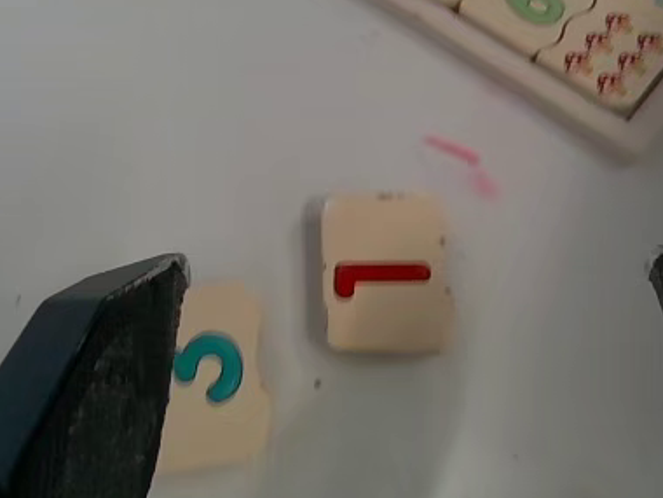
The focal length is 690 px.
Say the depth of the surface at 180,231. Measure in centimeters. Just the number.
15
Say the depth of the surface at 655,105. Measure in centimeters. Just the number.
17
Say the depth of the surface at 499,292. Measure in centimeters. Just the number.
15
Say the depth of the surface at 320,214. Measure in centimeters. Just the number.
16
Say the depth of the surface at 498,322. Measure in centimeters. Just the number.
15
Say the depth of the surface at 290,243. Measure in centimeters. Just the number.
15
